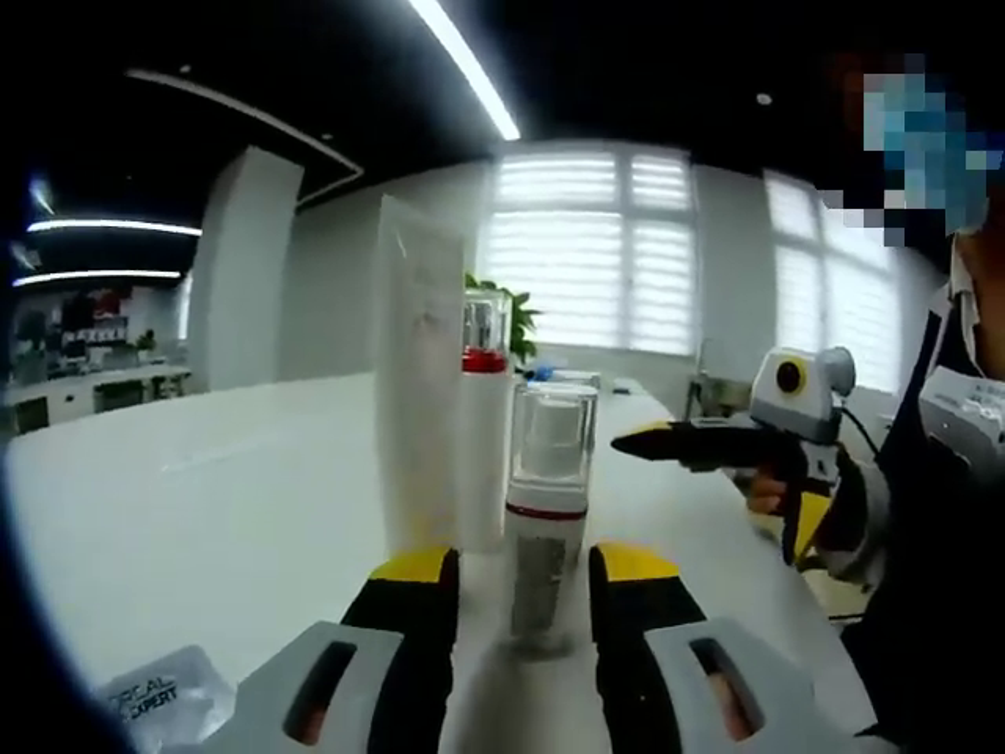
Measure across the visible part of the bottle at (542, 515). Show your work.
True size ≈ 2.9 cm
Opposite edges: (506, 513), (585, 519)
Size in the image = √((585 − 506)² + (519 − 513)²) = 79 px
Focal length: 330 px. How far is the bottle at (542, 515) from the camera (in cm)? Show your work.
Distance from the camera = focal length × true size ÷ size in the image = 330 × 2.9 ÷ 79 = 12.1 cm
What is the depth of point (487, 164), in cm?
242.6
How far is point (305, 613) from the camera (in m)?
0.122
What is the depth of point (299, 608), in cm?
12.4
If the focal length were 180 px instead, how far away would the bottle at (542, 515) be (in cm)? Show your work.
Distance from the camera = focal length × true size ÷ size in the image = 180 × 2.9 ÷ 79 = 6.6 cm
